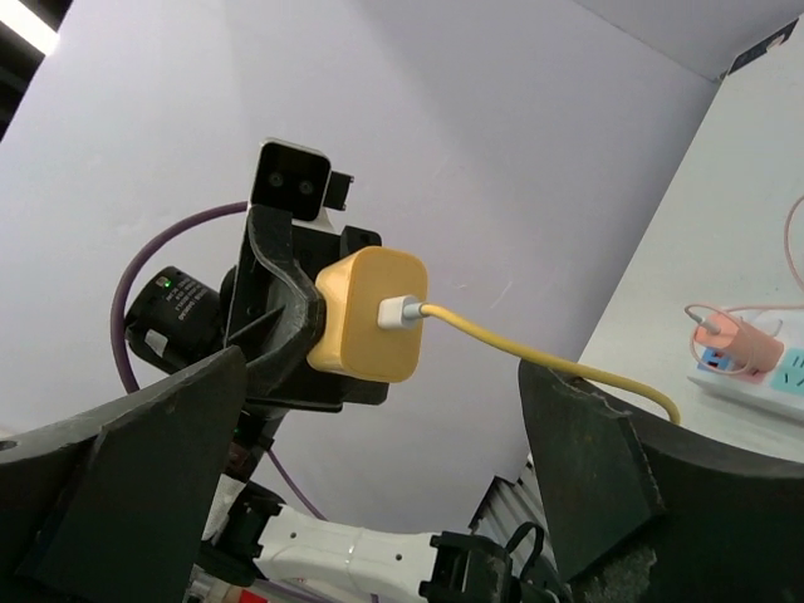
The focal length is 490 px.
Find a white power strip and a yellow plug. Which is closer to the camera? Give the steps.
White power strip: at (776, 390), depth ≈ 36.1 cm
Yellow plug: at (356, 348), depth ≈ 15.4 cm
Depths: 15.4 < 36.1
Closer: yellow plug
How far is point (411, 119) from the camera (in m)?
0.779
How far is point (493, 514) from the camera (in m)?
0.775
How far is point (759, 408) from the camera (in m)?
0.405
